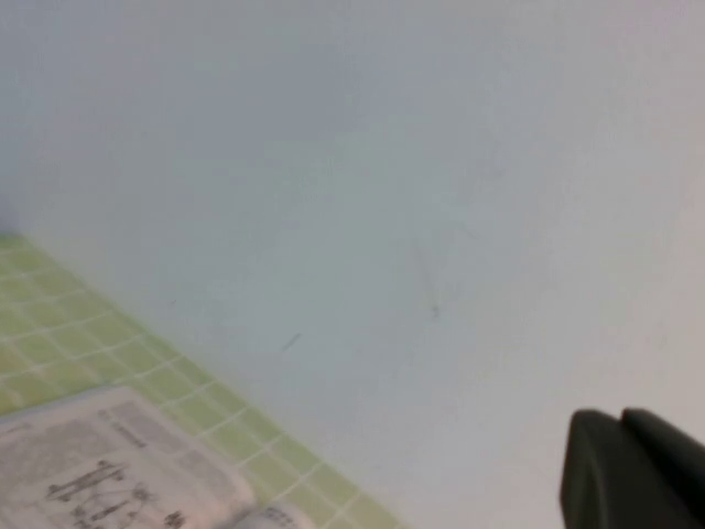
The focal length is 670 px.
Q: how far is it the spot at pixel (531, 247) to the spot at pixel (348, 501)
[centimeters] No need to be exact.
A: 27 cm
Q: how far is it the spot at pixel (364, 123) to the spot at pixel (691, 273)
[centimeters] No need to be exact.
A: 27 cm
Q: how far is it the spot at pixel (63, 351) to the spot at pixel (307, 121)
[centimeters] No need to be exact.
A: 30 cm
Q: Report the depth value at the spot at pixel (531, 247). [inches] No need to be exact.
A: 20 in
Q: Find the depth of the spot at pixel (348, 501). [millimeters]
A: 587 mm
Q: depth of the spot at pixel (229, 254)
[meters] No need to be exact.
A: 0.63 m
